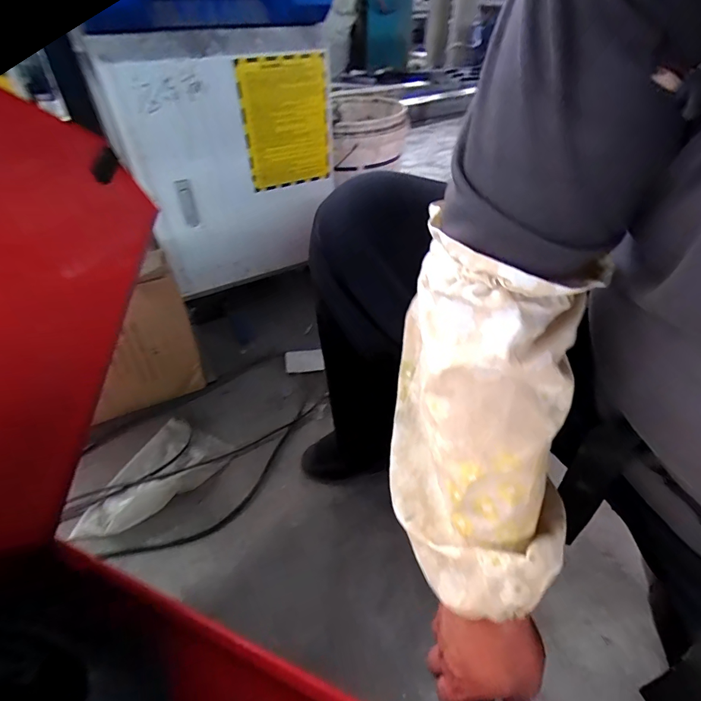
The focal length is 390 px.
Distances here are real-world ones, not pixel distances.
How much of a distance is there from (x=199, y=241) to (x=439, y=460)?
74.9cm

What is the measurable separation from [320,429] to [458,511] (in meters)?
0.494

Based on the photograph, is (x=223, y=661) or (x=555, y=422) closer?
(x=555, y=422)

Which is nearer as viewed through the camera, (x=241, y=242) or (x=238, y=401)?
(x=238, y=401)

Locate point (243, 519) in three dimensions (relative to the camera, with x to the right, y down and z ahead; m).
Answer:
(-0.169, 0.268, 0.626)

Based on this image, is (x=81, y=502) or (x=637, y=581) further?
(x=81, y=502)

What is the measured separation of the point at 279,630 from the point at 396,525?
21.3cm

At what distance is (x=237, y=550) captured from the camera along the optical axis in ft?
1.950

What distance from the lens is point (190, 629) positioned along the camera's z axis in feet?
1.382

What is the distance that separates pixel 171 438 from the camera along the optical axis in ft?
2.381

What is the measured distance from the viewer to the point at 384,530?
0.607 metres

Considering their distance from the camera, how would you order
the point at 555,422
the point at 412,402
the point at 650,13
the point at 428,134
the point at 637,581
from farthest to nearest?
1. the point at 428,134
2. the point at 637,581
3. the point at 412,402
4. the point at 555,422
5. the point at 650,13

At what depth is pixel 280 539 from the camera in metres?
0.605

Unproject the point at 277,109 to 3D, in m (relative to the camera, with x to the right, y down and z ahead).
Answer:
(-0.140, -0.465, 0.762)

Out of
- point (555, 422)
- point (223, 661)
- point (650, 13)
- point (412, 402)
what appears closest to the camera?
point (650, 13)

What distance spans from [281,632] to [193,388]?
482 mm

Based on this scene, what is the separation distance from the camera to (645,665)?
0.502 meters

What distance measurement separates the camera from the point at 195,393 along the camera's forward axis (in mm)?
824

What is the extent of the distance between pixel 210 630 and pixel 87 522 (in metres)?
0.304

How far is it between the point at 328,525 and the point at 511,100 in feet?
1.951

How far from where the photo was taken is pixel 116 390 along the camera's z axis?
0.709 m

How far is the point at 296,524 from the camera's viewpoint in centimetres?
62.2

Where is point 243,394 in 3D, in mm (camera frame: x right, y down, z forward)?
(-223, 92, 824)
